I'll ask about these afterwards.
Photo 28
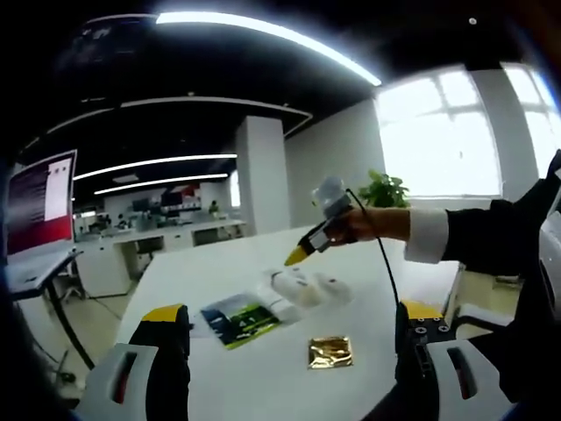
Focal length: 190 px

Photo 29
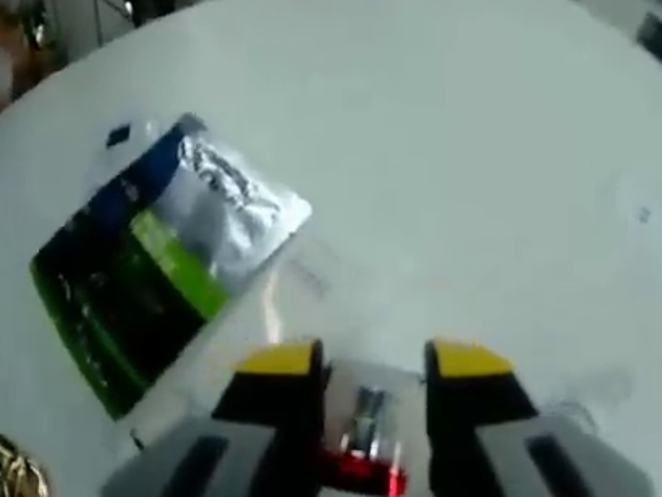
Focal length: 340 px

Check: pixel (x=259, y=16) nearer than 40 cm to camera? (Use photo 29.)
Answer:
Yes.
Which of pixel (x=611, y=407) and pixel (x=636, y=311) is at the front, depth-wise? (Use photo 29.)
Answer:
Pixel (x=611, y=407).
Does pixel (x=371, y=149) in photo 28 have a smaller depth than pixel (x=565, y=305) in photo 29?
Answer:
No.
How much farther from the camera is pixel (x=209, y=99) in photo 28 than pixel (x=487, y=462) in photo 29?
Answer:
211.2 cm.
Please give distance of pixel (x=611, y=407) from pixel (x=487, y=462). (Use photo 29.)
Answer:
~16.7 cm.
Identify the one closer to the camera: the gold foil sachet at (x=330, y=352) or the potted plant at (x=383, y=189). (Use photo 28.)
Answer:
The gold foil sachet.
